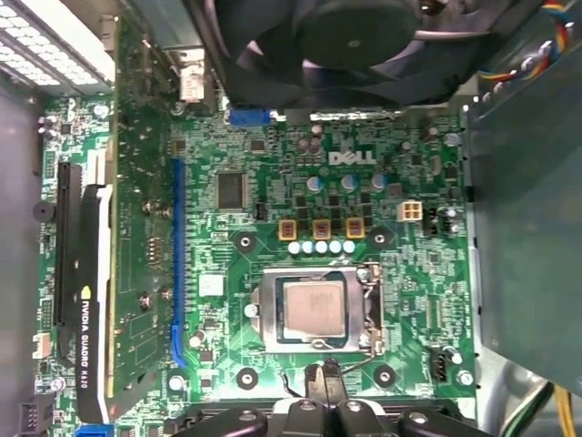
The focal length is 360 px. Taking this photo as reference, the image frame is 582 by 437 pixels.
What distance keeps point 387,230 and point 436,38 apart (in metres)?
0.105

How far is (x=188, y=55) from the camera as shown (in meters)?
0.178

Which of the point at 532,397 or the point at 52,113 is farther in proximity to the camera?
the point at 52,113

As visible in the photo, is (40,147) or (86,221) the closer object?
(86,221)

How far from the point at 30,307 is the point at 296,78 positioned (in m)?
0.190

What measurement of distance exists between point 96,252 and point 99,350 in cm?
3.6

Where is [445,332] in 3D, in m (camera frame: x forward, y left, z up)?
(0.198, -0.085, -0.061)

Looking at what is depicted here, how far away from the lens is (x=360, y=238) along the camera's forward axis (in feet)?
0.660

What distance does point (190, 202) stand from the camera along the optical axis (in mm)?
205

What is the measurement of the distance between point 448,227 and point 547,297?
0.058m

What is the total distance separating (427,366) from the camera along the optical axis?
0.197m

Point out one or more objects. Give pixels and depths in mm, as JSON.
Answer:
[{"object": "green motherboard", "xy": [427, 273], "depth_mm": 201}, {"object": "cpu", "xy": [315, 308], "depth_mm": 194}, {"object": "socket", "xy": [269, 319], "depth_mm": 198}]

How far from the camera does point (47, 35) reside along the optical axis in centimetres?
15.4

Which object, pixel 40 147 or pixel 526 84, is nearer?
pixel 526 84

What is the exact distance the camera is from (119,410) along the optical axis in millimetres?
140

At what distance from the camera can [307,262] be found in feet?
0.659

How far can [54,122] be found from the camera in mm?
209

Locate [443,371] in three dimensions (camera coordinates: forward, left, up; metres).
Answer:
(0.191, -0.081, -0.080)
